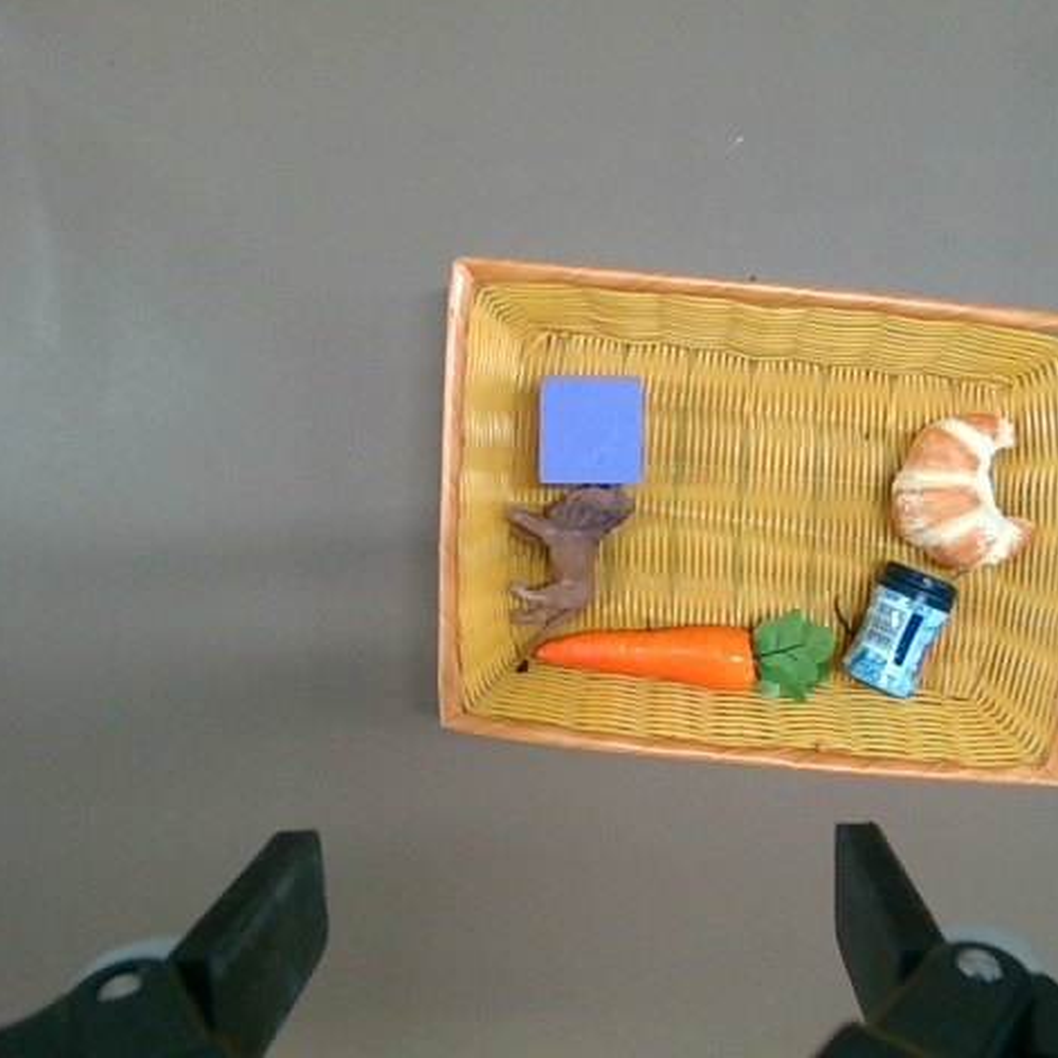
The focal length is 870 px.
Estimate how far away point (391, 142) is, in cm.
56.2
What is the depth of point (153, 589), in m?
0.586
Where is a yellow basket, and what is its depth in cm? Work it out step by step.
Position in the image: (787, 394)
Edges: (748, 760), (788, 286)
Size in the image = sqrt((788 - 748)^2 + (760 - 286)^2) = 476 px
Real size ≈ 28.6 cm
Depth = focal length * real size / size in the image = 870 * 28.6 / 476 = 52.3 cm
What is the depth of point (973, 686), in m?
0.584
